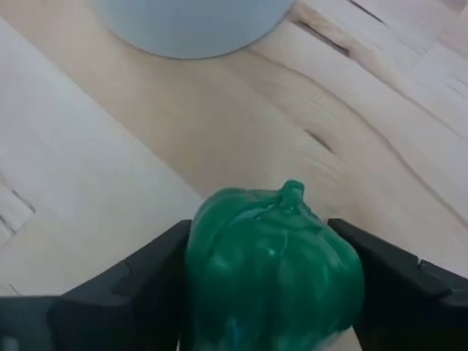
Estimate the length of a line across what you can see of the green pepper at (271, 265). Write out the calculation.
Physical size ≈ 4.1 cm
Opposite edges: (186, 265), (361, 265)
Size in pixels = 361 − 186 = 175 px
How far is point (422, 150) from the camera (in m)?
0.113
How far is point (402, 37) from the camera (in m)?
0.121
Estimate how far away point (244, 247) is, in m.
0.070
